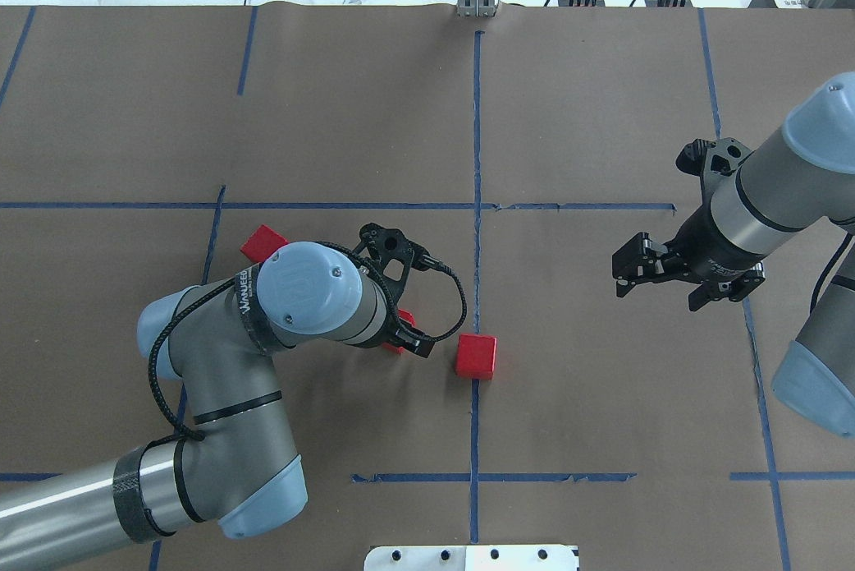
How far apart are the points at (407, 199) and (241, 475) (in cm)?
51.5
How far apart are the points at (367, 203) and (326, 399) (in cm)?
30.6
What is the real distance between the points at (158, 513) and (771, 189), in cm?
55.7
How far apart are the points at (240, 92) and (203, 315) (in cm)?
62.1
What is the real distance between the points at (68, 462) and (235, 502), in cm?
44.8
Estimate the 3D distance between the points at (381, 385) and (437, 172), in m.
0.349
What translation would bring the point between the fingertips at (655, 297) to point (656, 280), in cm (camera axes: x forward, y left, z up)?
-6.9, 1.8, 2.0
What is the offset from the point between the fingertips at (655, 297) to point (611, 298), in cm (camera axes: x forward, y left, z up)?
17.4, 1.4, -0.9
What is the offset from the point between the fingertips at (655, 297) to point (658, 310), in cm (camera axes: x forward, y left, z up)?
16.6, -5.3, -2.6
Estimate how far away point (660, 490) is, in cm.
75.5
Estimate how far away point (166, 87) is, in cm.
97.3
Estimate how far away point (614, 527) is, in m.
0.736
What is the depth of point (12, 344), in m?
0.814
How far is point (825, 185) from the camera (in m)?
0.419
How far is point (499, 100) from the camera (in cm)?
97.0
